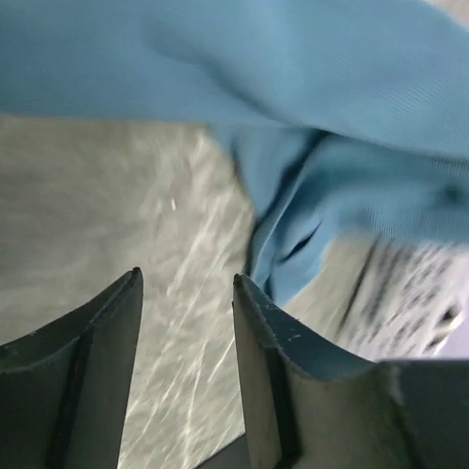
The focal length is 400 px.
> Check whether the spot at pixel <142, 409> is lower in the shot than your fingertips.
Yes.
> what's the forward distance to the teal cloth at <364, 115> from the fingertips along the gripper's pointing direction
The teal cloth at <364, 115>: 7.8 centimeters.
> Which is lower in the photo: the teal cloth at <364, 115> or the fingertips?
In the photo, the fingertips appear lower than the teal cloth at <364, 115>.
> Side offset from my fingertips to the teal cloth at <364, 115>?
My estimate is 7.9 centimeters right.
